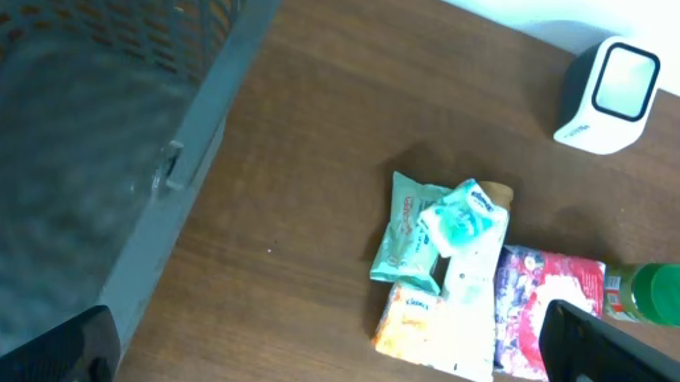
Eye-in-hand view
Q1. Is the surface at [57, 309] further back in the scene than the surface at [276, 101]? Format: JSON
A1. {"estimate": false}

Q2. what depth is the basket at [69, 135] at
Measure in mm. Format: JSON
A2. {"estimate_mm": 426}

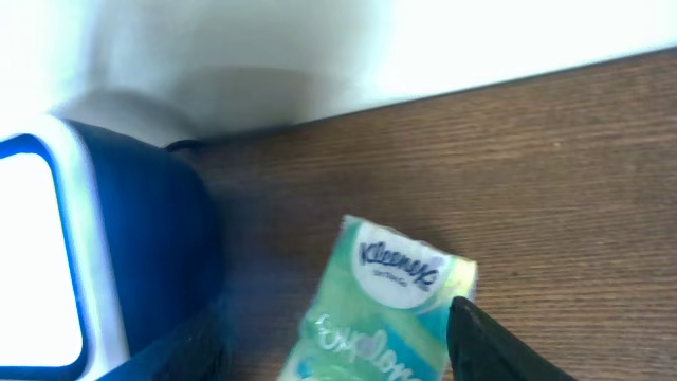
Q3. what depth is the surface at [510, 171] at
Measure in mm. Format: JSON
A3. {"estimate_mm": 142}

